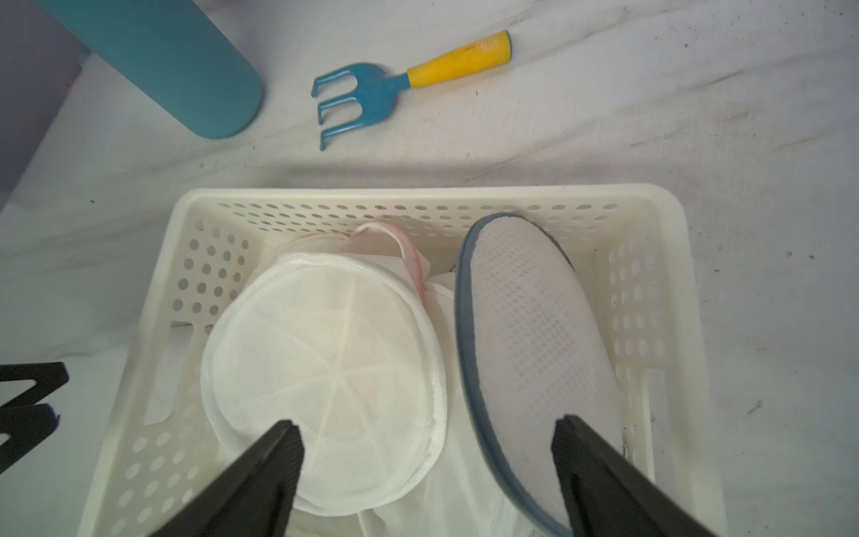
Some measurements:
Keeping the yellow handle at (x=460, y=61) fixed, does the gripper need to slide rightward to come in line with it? Yes.
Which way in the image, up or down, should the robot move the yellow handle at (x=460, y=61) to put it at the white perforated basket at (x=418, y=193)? Down.
